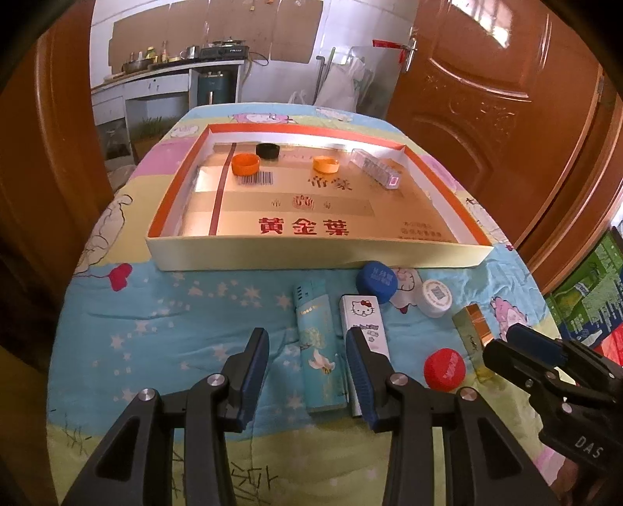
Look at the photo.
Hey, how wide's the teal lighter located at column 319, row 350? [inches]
It measures about 0.8 in.
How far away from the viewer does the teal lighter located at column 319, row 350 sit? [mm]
About 127 mm.
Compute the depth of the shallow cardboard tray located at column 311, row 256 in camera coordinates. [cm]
Close to 16.1 cm.
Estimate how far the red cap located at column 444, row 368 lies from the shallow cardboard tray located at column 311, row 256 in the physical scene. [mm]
The distance is about 116 mm.
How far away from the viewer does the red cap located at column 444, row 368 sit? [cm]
The depth is 12.6 cm.
